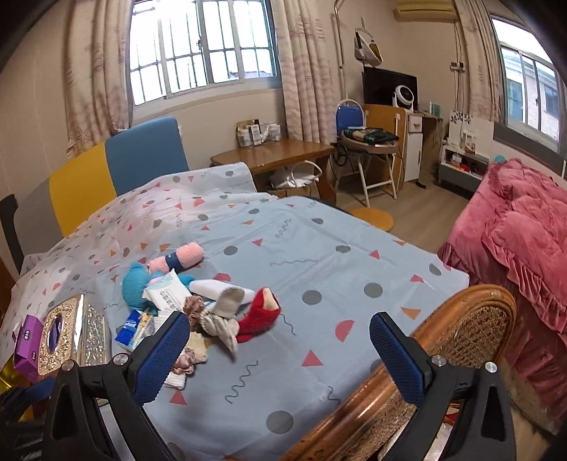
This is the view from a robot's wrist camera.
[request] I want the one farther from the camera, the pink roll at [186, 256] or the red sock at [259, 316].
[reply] Farther: the pink roll
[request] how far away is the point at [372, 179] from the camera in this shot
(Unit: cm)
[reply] Depth: 182.8 cm.
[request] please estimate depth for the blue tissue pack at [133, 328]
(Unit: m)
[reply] Its depth is about 0.272 m.
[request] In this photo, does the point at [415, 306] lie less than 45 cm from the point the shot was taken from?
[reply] Yes.
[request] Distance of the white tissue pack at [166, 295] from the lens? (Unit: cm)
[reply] Its depth is about 31.5 cm.
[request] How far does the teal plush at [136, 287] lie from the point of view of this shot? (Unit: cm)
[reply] It's roughly 32.2 cm from the lens.
